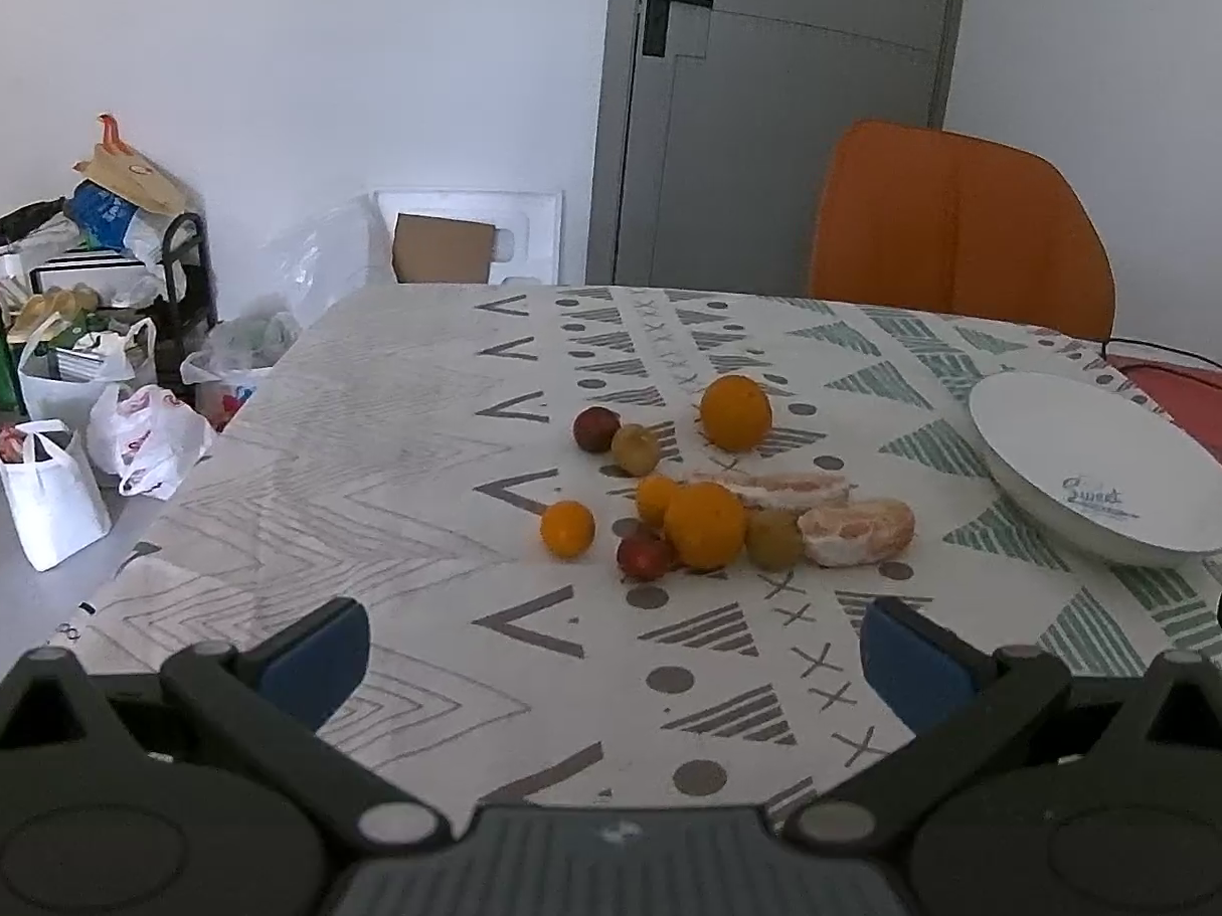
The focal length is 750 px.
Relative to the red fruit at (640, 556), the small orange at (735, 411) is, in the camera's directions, 56 millimetres to the right, 65 millimetres up and 94 millimetres forward.
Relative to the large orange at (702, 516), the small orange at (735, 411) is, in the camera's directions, 28 millimetres to the right, 48 millimetres up and 87 millimetres forward.
